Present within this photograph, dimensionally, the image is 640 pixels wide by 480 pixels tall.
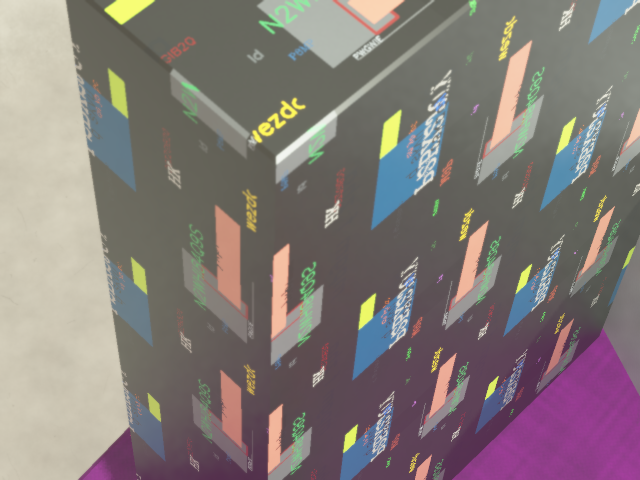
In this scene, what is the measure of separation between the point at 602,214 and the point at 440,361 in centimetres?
7.1

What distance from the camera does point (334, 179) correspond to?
0.983 ft

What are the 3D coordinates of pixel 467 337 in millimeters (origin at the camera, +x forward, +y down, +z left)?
(449, 27, -41)

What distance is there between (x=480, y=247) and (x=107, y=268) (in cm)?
9.2

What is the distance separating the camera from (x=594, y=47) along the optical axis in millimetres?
365

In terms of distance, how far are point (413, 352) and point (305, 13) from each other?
146mm

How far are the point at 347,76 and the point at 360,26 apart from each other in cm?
1.2

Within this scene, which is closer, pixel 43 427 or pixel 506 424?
pixel 506 424

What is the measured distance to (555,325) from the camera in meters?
0.524

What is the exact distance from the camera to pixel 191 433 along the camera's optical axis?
41.8 centimetres

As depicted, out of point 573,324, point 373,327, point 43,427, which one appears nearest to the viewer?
point 373,327

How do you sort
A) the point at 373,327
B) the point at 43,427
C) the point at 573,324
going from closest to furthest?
1. the point at 373,327
2. the point at 573,324
3. the point at 43,427

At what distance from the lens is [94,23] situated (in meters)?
0.296

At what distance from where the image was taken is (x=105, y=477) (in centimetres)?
55.7

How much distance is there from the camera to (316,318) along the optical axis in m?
0.343

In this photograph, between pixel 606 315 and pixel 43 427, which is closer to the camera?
pixel 606 315

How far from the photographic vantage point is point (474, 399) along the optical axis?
50.5cm

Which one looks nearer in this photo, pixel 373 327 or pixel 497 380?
pixel 373 327

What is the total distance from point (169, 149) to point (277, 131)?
3.6 cm

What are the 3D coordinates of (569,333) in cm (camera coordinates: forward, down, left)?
(54.8, 3.2, -8.5)

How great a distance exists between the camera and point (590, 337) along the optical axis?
580mm

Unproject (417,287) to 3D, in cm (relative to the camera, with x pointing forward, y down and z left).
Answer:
(38.3, 1.1, -2.3)

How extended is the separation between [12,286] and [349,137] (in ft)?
4.521
